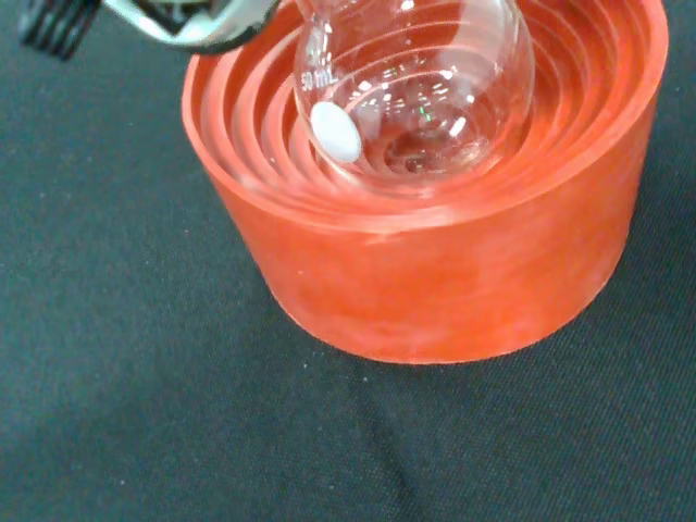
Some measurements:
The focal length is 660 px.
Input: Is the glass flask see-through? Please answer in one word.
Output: Yes
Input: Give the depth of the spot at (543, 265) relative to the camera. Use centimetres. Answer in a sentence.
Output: The depth is 12.2 cm.
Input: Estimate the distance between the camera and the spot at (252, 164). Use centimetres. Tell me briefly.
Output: Close to 13.4 cm.
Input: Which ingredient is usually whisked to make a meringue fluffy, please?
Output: Egg whites
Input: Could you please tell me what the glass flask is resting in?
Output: A round orange-red ribbed stand
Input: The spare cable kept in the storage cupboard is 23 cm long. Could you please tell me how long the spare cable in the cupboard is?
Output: 23 cm
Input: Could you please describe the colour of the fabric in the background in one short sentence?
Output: The fabric is a very dark, nearly black colour.
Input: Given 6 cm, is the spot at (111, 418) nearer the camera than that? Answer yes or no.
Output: No
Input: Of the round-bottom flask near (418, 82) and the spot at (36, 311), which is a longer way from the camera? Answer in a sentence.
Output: The spot at (36, 311) is further.
